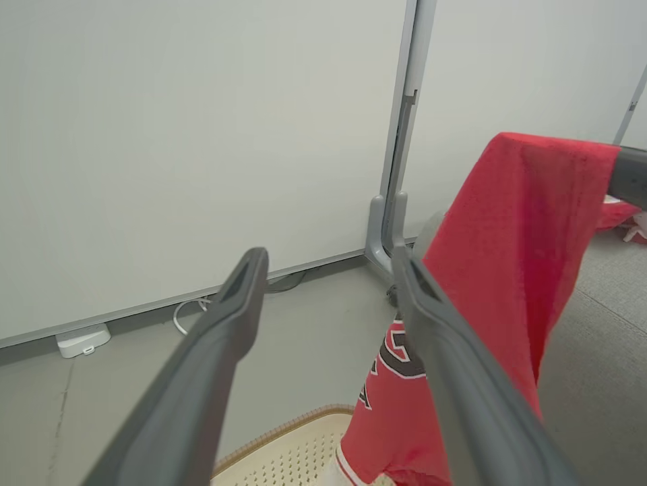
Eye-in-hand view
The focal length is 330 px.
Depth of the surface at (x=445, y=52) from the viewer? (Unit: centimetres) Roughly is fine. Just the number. 71
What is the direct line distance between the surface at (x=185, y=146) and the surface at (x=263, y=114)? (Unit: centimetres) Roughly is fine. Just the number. 15
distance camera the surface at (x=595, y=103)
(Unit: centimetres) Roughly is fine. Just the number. 104
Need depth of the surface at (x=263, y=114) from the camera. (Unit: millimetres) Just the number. 620
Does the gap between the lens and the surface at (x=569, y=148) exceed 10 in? No.
